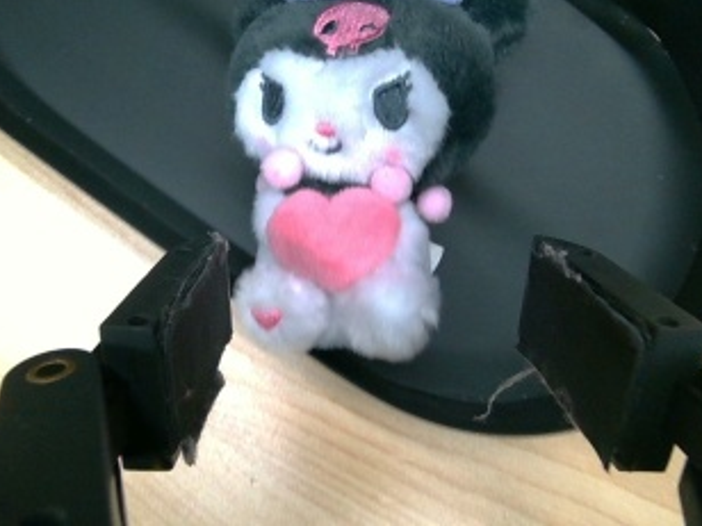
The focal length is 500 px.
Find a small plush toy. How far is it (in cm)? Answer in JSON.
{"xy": [365, 55], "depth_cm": 12.3}
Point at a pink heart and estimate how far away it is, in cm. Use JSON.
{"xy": [331, 235], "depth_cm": 12.4}
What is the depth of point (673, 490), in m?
0.17
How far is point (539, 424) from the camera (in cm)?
14.7
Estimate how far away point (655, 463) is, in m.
0.07
